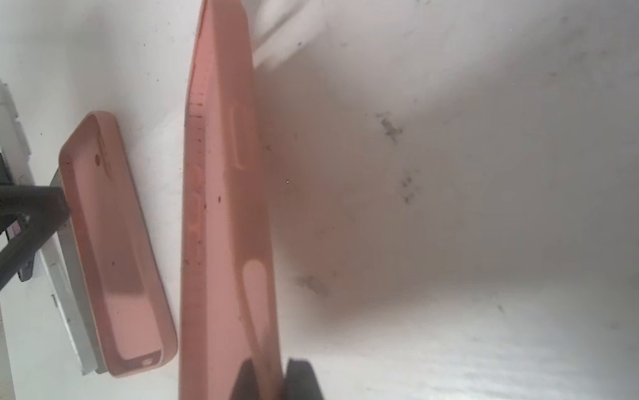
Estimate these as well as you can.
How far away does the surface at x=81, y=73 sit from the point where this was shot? 27.4 centimeters.
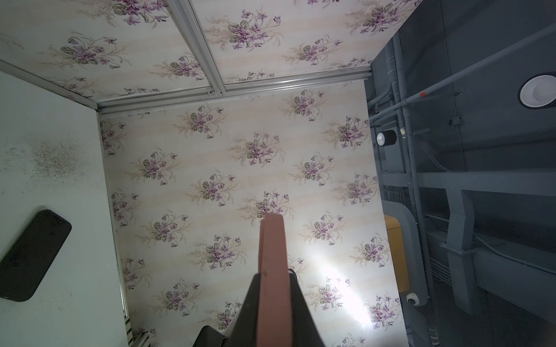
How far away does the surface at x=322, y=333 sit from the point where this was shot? 73.9 centimeters.
